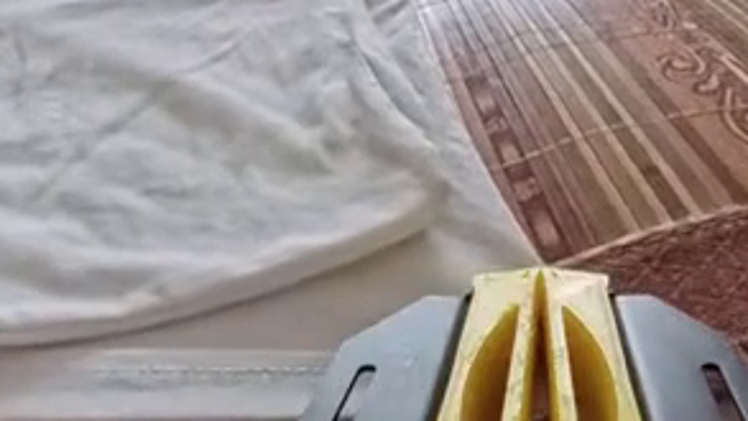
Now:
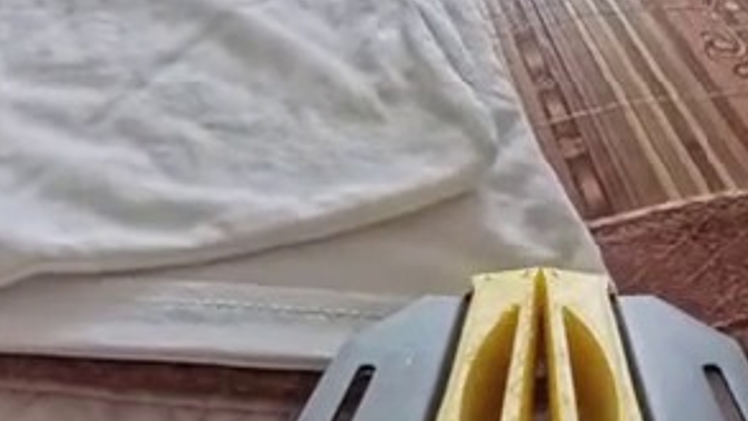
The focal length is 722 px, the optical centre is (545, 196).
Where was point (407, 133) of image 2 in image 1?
[353, 182]
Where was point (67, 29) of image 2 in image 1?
[13, 109]
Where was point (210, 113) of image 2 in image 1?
[150, 179]
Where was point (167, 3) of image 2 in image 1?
[112, 76]
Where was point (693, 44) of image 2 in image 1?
[650, 68]
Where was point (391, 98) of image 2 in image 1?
[337, 148]
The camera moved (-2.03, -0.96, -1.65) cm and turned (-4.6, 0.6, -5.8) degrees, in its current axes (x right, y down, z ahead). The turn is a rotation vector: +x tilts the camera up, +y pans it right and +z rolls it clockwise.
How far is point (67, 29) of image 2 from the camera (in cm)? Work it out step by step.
Match in image 1: (13, 109)
Lens distortion: too large to triangulate
Depth by eye ≈ 29.4 cm
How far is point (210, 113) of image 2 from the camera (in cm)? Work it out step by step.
Match in image 1: (150, 179)
Lens distortion: too large to triangulate
Depth by eye ≈ 27.4 cm
